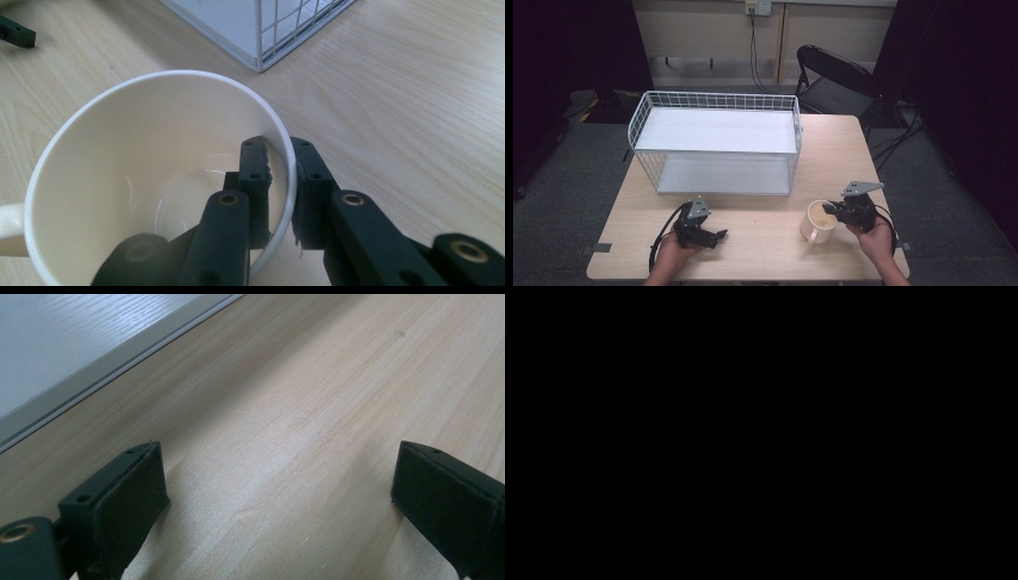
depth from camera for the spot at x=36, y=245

76 mm

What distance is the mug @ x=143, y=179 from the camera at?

156 mm

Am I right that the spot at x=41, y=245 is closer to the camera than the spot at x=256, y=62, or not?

Yes

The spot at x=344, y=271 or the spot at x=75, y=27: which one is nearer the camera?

The spot at x=344, y=271

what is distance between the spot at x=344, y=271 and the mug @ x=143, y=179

129 mm

